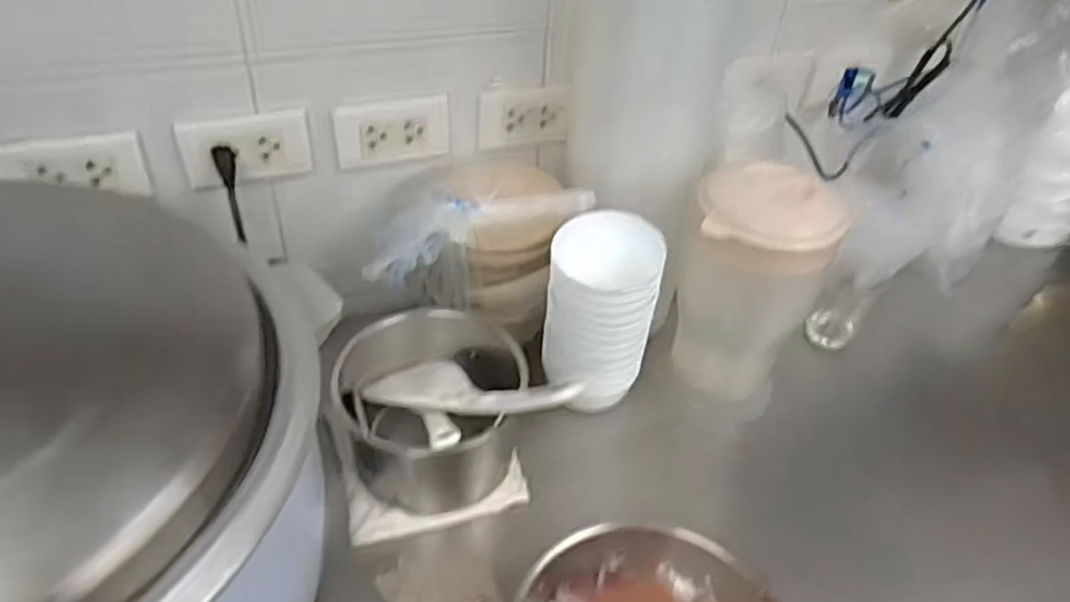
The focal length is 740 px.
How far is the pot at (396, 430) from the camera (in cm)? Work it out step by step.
Endpoints: (429, 307), (429, 515)
Physical size: about 19.8 cm
Size in the image = 515 - 307 = 208 px
Depth = focal length * physical size / size in the image = 740 * 19.8 / 208 = 70.4 cm
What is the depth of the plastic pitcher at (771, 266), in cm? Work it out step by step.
Endpoints: (792, 165), (692, 387)
Physical size: about 24.7 cm
Size in the image = sqrt((792 - 692)^2 + (387 - 165)^2) = 243 px
Depth = focal length * physical size / size in the image = 740 * 24.7 / 243 = 75.2 cm
